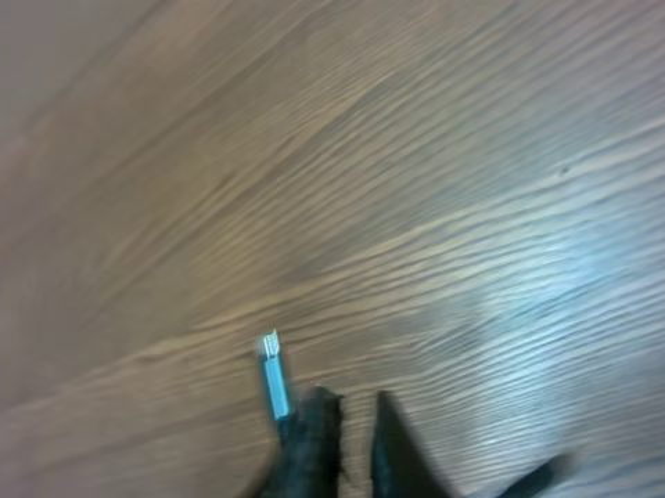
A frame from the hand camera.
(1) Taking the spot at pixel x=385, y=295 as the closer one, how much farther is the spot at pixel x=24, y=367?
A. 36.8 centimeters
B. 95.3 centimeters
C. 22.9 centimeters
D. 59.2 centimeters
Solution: C.
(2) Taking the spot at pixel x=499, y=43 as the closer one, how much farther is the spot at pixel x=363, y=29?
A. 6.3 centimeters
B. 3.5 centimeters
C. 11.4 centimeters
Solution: A.
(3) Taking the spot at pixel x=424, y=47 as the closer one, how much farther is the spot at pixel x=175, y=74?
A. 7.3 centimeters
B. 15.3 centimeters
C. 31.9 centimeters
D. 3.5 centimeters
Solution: B.
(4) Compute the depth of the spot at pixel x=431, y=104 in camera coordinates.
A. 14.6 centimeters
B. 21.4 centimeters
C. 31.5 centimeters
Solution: C.
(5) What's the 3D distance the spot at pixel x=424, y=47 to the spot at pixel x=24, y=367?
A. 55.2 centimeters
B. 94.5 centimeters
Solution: A.
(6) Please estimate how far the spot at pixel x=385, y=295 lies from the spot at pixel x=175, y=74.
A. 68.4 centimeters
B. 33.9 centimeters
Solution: B.
